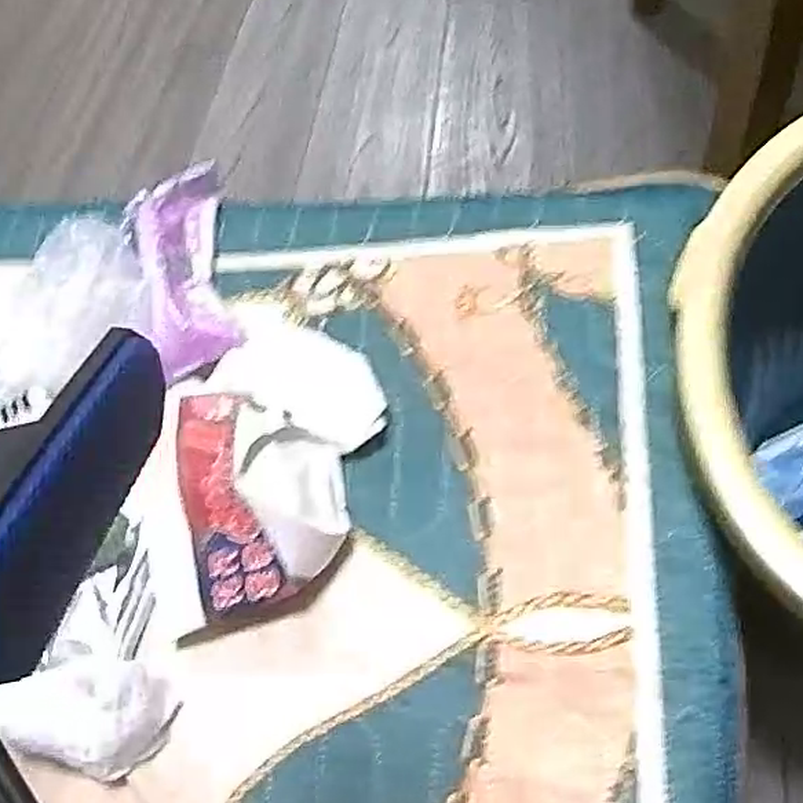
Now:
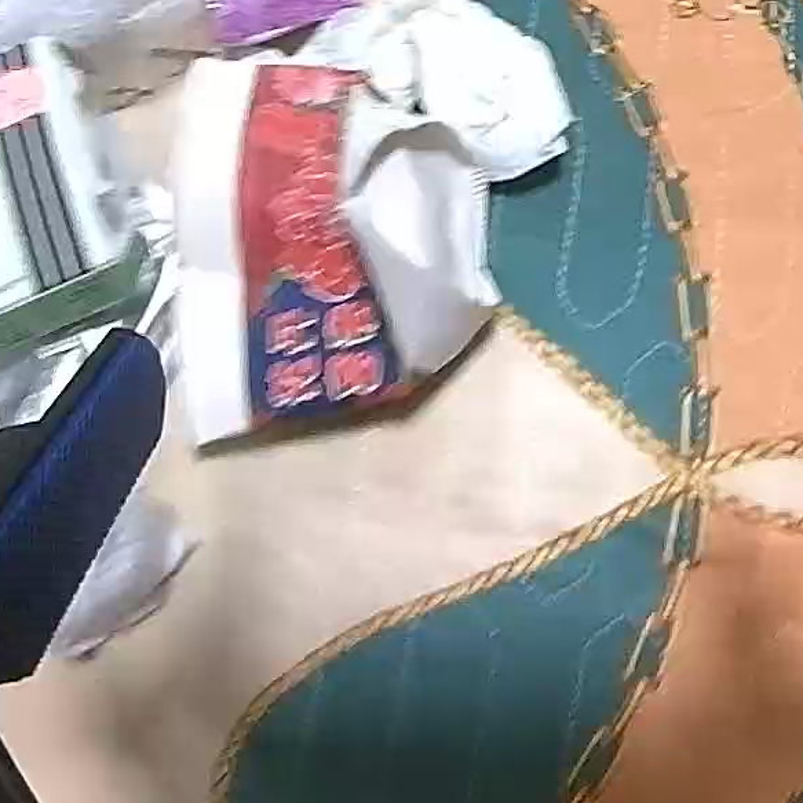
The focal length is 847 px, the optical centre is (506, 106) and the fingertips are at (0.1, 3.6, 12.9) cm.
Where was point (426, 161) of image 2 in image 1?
[290, 448]
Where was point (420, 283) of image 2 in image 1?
[290, 526]
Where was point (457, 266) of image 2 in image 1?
[315, 512]
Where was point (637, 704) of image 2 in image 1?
[473, 775]
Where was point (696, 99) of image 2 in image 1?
[475, 376]
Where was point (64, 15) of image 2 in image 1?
[49, 371]
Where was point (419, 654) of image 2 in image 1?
[329, 756]
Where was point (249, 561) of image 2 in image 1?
[216, 710]
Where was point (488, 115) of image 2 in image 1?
[330, 411]
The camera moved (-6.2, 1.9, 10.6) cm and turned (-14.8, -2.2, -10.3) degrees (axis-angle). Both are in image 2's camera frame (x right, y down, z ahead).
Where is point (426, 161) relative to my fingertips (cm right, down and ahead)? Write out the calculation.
In image 1: (290, 448)
Lens distortion: too large to triangulate
Depth ~ 19.3 cm
Right of the camera = (x - centre x) * depth / focal length = (426 - 506) * 19.3 / 847 = -1.8 cm
Down from the camera = (y - centre y) * depth / focal length = (161 - 106) * 19.3 / 847 = 1.3 cm
Offset = (right, down, depth) - fingertips = (-1.8, 1.3, 19.3) - (0.1, 3.6, 12.9) = (-1.9, -2.3, 6.4) cm
Is that point where the fingertips would close? no
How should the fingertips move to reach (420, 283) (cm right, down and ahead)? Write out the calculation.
In image 1: (290, 526)
Lens distortion: too large to triangulate
Depth ~ 16.9 cm
Right of the camera = (x - centre x) * depth / focal length = (420 - 506) * 16.9 / 847 = -1.7 cm
Down from the camera = (y - centre y) * depth / focal length = (283 - 106) * 16.9 / 847 = 3.5 cm
Offset = (right, down, depth) - fingertips = (-1.7, 3.5, 16.9) - (0.1, 3.6, 12.9) = (-1.8, -0.1, 4.0) cm
Is that point where the fingertips would close? no
